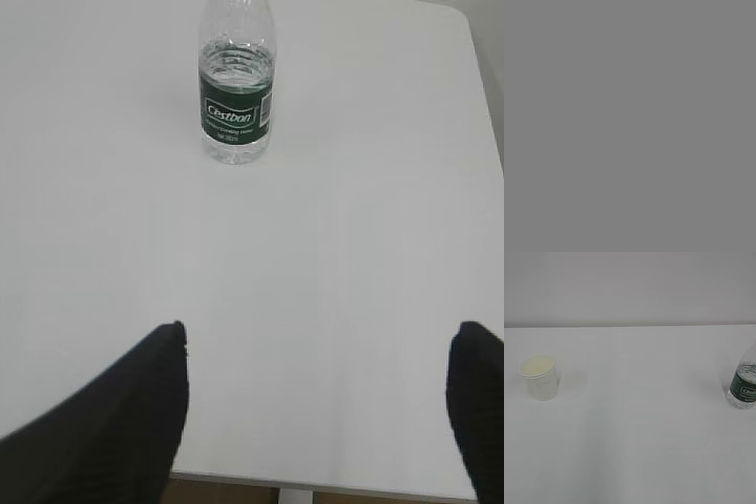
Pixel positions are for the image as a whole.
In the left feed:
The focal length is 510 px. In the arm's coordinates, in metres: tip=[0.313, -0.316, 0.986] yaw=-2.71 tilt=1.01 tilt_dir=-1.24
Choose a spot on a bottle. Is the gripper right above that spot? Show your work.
Bottle: at (235, 86)
Where the gripper would land: (250, 483)
Offset right in the image: about -0.030 m
Offset up in the image: about 0.269 m
Image right, in the arm's axes = (cos(yaw), sin(yaw)) = (cos(-2.71), sin(-2.71)) = (-0.908, -0.418)
Image up, in the arm's axes = (-sin(yaw), cos(yaw)) = (0.418, -0.908)
Move = offset right * image right + offset up * image up = -0.030 * (-0.908, -0.418) + 0.269 * (0.418, -0.908) = (0.140, -0.232) m
Goal = tip + move = (0.313, -0.316) + (0.140, -0.232) = (0.453, -0.548) m
Length of the move = sqrt(0.140^2 + (-0.232)^2) = 0.271 m
Lined up (within 0.02 m)? 0.271 >= 0.02, so no
